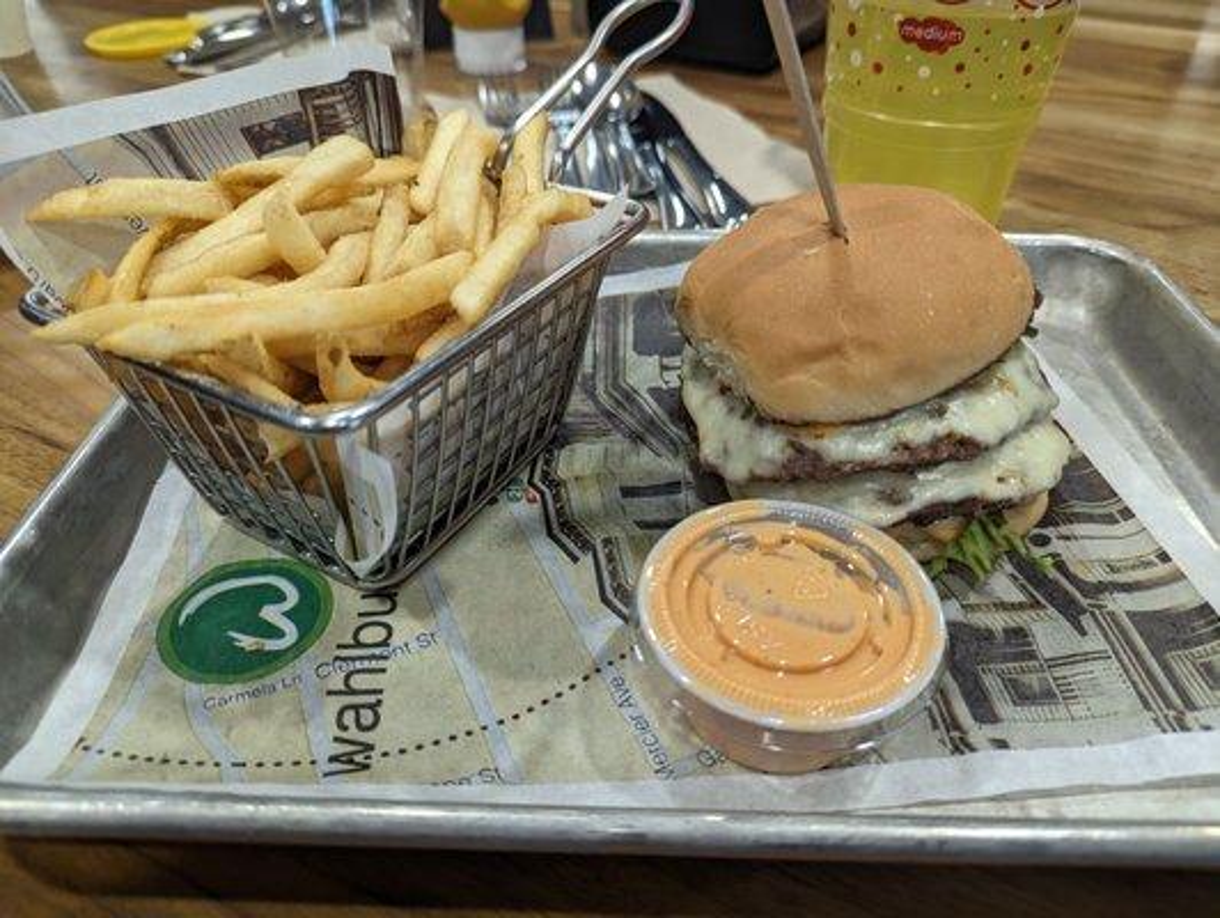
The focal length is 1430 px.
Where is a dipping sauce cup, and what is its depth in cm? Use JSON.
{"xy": [790, 632], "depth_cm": 34.6}
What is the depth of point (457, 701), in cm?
36.3
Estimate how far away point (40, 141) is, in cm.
37.2
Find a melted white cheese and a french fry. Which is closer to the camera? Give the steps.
Melted white cheese: pixel (865, 439), depth ≈ 39.4 cm
French fry: pixel (285, 313), depth ≈ 33.9 cm
Comparison: 33.9 < 39.4
Closer: french fry
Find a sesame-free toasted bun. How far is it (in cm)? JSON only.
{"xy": [854, 304], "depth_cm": 39.3}
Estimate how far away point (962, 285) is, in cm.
39.9
